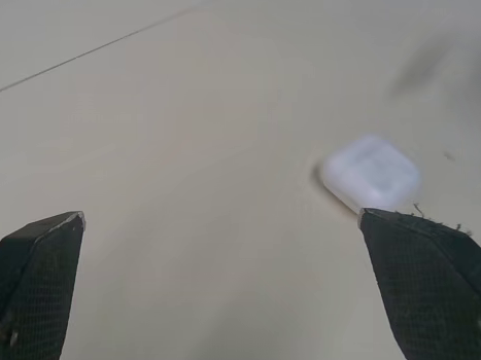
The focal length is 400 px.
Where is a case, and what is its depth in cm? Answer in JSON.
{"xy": [371, 172], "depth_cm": 22.8}
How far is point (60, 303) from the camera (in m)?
0.08
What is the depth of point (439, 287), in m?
0.07
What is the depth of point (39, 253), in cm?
7.3
